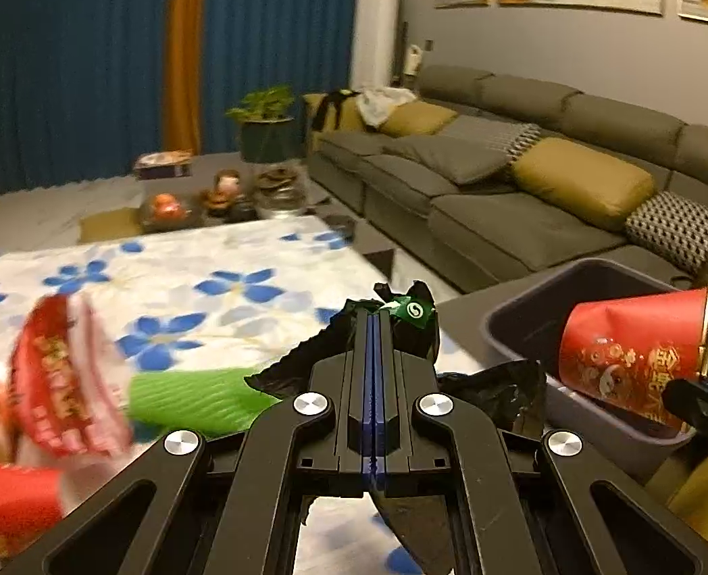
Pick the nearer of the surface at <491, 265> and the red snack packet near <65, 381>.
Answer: The red snack packet near <65, 381>.
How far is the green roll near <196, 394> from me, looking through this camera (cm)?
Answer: 29.1 centimetres.
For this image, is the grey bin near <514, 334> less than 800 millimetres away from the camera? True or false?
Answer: True.
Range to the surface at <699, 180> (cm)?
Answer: 118.5 centimetres.
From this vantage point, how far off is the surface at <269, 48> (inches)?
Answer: 109.2 inches.
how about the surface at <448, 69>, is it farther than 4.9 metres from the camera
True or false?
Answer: False.
